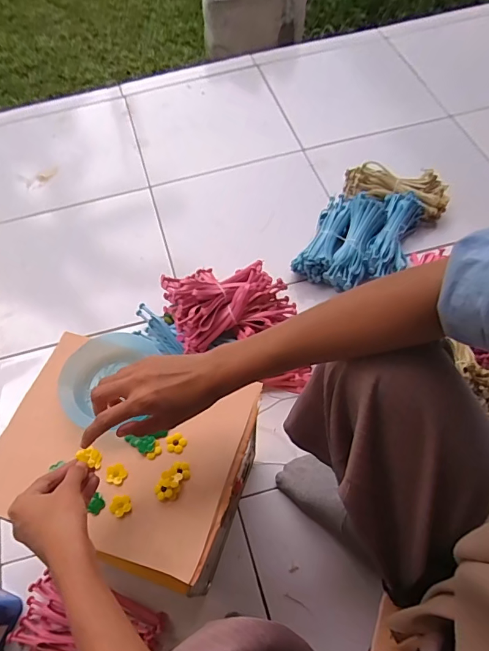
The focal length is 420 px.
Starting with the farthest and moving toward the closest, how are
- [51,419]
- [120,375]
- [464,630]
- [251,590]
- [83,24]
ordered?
[83,24]
[251,590]
[51,419]
[120,375]
[464,630]

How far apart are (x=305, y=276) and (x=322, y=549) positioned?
0.516 metres

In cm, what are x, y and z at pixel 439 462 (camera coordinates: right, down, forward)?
(16.9, 12.6, 36.0)

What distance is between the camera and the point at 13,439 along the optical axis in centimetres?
47.1

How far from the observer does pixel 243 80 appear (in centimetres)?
131.0

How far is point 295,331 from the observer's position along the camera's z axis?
0.373 meters

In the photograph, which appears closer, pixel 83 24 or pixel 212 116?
pixel 212 116

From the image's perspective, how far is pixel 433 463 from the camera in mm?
359

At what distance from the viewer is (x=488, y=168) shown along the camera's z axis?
1.220 meters

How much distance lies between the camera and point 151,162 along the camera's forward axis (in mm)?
1221

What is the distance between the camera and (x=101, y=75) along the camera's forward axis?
180.8 centimetres

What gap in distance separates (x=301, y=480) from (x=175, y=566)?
11.92 inches

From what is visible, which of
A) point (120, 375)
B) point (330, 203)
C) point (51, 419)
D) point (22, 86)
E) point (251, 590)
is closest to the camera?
point (120, 375)

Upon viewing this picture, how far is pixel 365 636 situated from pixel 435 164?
3.666 ft

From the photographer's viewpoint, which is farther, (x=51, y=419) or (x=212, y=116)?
(x=212, y=116)

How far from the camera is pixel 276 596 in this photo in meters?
0.562

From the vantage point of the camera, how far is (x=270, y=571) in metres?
0.582

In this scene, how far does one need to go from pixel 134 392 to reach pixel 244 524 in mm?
382

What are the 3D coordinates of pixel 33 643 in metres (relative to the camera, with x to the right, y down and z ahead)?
(-0.292, 0.445, 0.486)

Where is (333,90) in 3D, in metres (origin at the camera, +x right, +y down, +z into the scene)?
(0.247, -0.647, 1.385)

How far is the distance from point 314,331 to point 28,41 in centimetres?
211.2

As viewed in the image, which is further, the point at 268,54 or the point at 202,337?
the point at 268,54

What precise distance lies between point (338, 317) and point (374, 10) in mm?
1882
